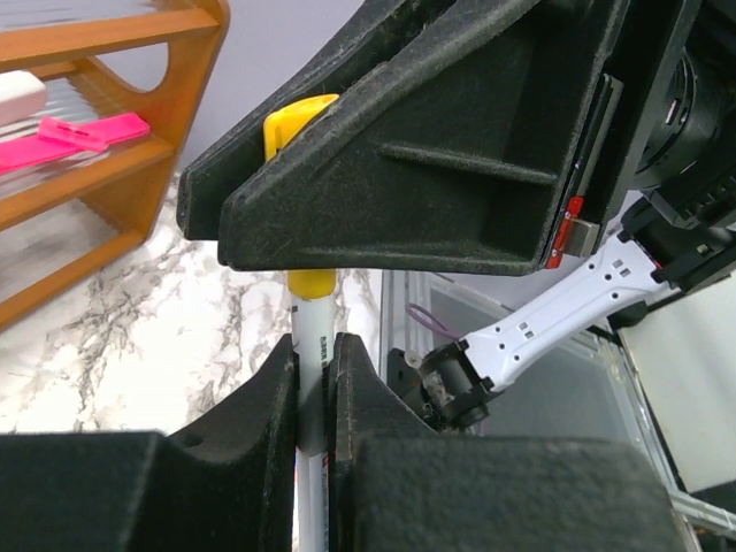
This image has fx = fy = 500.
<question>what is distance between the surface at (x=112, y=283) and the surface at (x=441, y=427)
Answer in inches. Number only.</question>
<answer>15.7</answer>
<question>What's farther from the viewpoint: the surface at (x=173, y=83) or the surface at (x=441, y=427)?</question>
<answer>surface at (x=441, y=427)</answer>
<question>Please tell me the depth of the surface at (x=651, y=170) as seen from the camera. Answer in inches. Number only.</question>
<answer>7.9</answer>
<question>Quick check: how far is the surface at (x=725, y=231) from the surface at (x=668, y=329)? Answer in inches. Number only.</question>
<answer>93.9</answer>
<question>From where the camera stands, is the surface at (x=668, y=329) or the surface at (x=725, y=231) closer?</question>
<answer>surface at (x=725, y=231)</answer>
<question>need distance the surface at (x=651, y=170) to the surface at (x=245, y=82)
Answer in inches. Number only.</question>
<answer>22.4</answer>
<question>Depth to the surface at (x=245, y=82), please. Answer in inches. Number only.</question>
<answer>25.6</answer>
